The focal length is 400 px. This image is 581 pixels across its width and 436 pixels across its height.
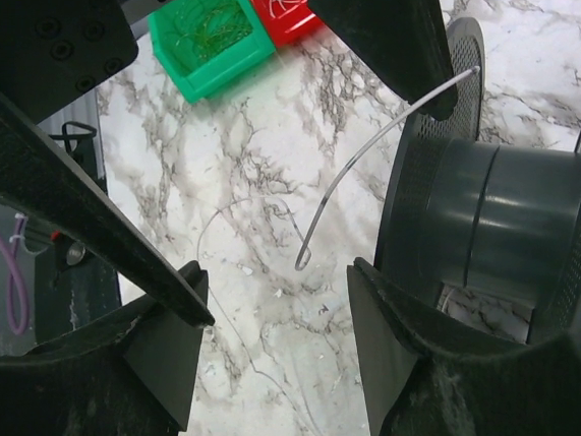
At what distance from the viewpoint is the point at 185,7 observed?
0.527m

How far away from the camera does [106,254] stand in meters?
0.080

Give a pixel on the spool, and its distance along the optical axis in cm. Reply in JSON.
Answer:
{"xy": [496, 223], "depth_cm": 17.7}

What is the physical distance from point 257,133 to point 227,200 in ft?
0.273

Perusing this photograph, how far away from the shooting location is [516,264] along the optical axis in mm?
176

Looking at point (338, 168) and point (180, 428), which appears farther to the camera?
point (338, 168)

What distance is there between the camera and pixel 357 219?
35.7 centimetres

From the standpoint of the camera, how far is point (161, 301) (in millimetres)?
94

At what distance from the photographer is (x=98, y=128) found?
0.577 metres

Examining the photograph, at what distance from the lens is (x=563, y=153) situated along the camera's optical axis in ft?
0.603

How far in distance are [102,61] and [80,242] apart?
6.7 centimetres

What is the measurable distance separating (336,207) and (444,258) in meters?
0.181

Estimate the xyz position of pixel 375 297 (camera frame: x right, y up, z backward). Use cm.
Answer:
(2.2, -2.0, -10.2)

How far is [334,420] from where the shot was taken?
304 mm

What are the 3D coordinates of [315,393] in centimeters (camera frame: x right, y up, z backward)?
(2.0, -14.0, -31.7)

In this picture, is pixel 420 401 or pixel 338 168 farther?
pixel 338 168

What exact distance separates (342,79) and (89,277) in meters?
0.368

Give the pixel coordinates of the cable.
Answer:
(354, 160)

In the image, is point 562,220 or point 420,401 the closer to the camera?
point 420,401
